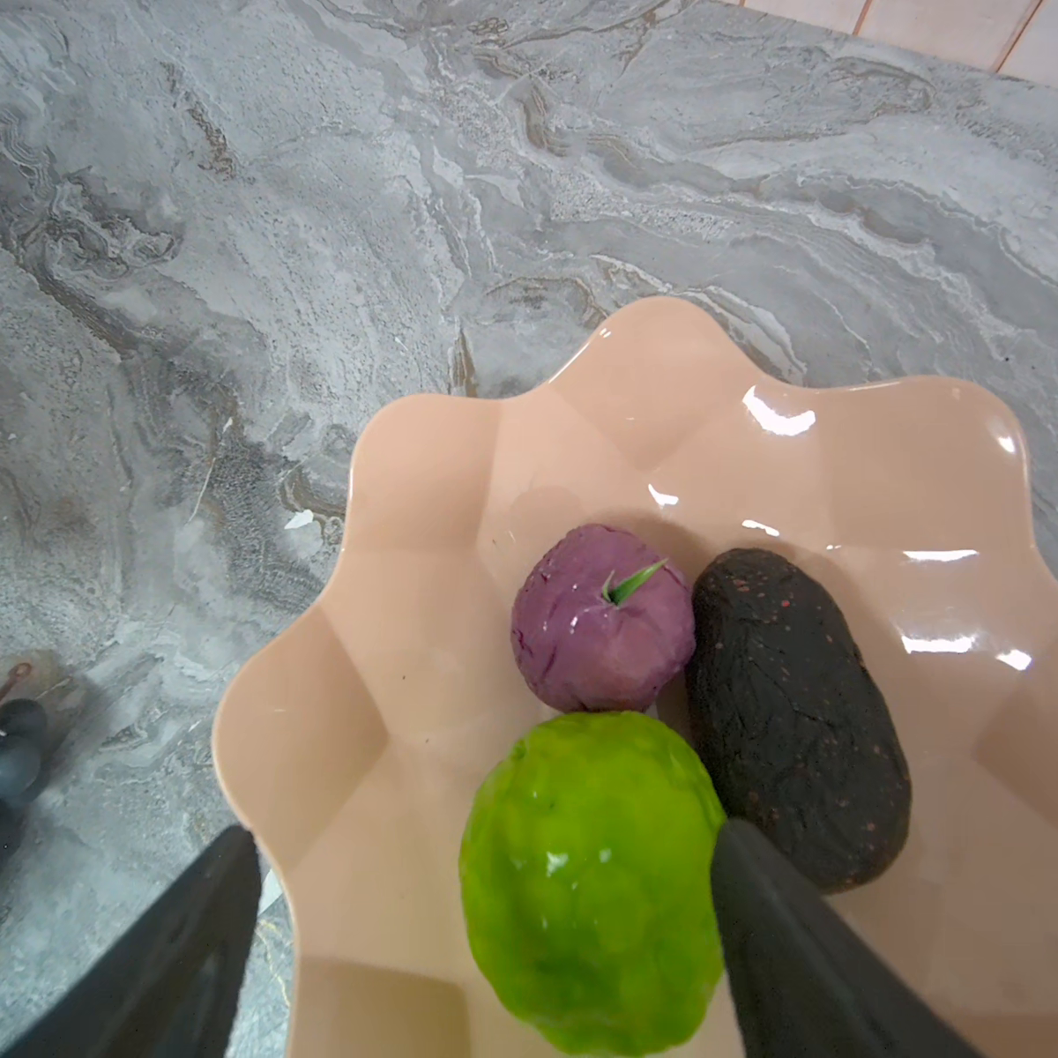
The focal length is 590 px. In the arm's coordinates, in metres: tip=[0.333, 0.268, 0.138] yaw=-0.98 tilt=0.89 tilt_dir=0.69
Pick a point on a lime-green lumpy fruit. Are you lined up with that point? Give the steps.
Lime-green lumpy fruit: pixel (595, 817)
Where the gripper would land if lowered vertically: (499, 837)
Error right in the image ≈ 0.022 m
Error up in the image ≈ 0.004 m
Image right, in the arm's axes = (cos(yaw), sin(yaw)) = (cos(-0.98), sin(-0.98)) = (0.557, -0.830)
Image up, in the arm's axes = (-sin(yaw), cos(yaw)) = (0.830, 0.557)
Move = error right × image right + error up × image up = 0.022 × (0.557, -0.830) + 0.004 × (0.830, 0.557) = (0.016, -0.016) m
Goal = tip + move = (0.333, 0.268) + (0.016, -0.016) = (0.349, 0.252) m
Distance to move = √(0.016² + (-0.016)²) = 0.023 m
Lined up (within 0.02 m)? 0.023 ≥ 0.02, so no
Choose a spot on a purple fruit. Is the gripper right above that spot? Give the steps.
Purple fruit: pixel (601, 614)
Where the gripper would land if lowered vertically: (499, 837)
Error right in the image ≈ 0.029 m
Error up in the image ≈ 0.052 m
Image right, in the arm's axes = (cos(yaw), sin(yaw)) = (cos(-0.98), sin(-0.98)) = (0.557, -0.830)
Image up, in the arm's axes = (-sin(yaw), cos(yaw)) = (0.830, 0.557)
Move = error right × image right + error up × image up = 0.029 × (0.557, -0.830) + 0.052 × (0.830, 0.557) = (0.059, 0.005) m
Goal = tip + move = (0.333, 0.268) + (0.059, 0.005) = (0.392, 0.273) m
Distance to move = √(0.059² + 0.005²) = 0.059 m
Lined up (within 0.02 m)? 0.059 ≥ 0.02, so no
